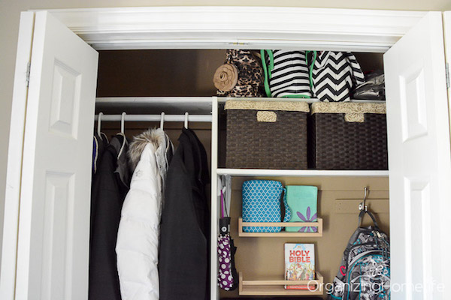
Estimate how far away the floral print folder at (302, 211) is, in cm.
200.2
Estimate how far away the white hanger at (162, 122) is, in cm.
178.8
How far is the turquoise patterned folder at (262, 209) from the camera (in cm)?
195.1
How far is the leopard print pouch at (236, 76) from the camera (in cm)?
180.7
